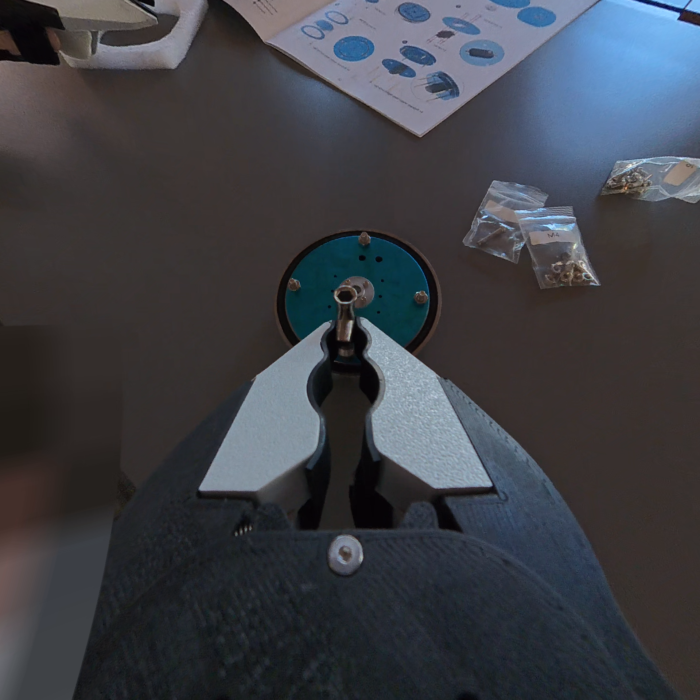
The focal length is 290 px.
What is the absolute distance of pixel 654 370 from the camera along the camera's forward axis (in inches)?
6.54

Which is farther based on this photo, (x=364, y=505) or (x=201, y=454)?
(x=364, y=505)

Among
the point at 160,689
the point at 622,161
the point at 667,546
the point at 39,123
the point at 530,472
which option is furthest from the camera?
the point at 39,123

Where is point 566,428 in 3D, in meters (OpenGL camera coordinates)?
(0.117, -0.042, -0.159)

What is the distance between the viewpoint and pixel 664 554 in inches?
5.40

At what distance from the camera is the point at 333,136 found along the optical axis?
9.76 inches

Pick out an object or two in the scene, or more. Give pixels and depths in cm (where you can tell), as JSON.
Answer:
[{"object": "blue disc", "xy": [358, 290]}, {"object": "socket driver", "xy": [345, 314], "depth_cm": 12.6}]

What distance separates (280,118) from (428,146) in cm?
13.2

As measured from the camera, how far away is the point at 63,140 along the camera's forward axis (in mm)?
263

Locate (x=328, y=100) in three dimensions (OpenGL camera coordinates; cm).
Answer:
(-1.9, 22.4, -26.4)

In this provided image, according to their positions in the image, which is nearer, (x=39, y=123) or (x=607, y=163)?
(x=607, y=163)

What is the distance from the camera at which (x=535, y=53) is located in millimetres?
270

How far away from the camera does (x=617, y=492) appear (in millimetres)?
147

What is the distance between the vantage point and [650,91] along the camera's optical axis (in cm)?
24.5

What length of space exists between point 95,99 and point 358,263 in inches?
13.06

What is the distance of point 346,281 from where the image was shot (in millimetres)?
164

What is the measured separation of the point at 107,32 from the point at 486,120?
0.418 metres

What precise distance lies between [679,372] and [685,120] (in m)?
0.220
